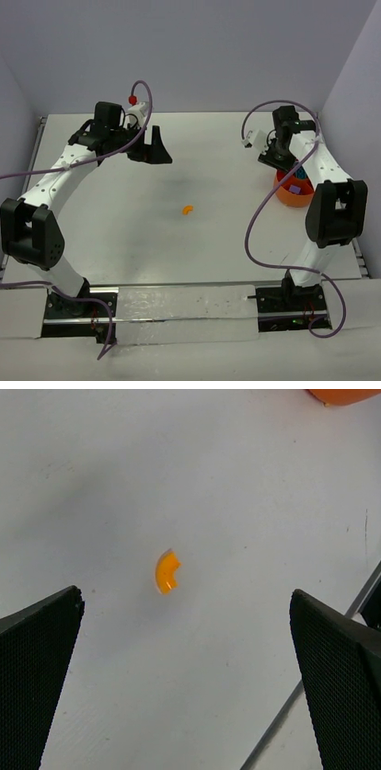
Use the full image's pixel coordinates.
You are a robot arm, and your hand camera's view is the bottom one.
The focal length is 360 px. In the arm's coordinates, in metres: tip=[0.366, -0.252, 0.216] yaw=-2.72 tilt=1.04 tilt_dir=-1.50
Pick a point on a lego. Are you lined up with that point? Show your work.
Lego: pixel (165, 571)
Where the gripper would land, going straight down: (76, 581)
Offset right in the image ≈ 0.088 m
Offset up in the image ≈ 0.010 m
Image right, in the arm's axes = (cos(yaw), sin(yaw)) = (cos(-2.72), sin(-2.72)) = (-0.912, -0.409)
Image up, in the arm's axes = (-sin(yaw), cos(yaw)) = (0.409, -0.912)
Move = offset right * image right + offset up * image up = 0.088 * (-0.912, -0.409) + 0.010 * (0.409, -0.912) = (-0.076, -0.045) m
New position = tip + move = (0.366, -0.252) + (-0.076, -0.045) = (0.290, -0.297) m
Length of the move = sqrt((-0.076)^2 + (-0.045)^2) = 0.088 m
Lined up (within 0.02 m)? 0.088 >= 0.02, so no
